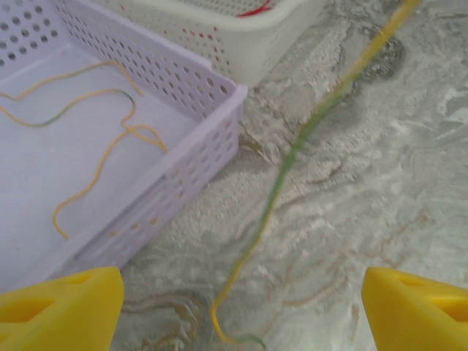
Lining up the fingers on the white basket at pixel 234,33 means moving them 0 inches to the left and 3 inches up.
The fingertips would draw even with the white basket at pixel 234,33 after a forward move of 7 inches.
Measured against the claw, the purple basket at pixel 197,157 lies left.
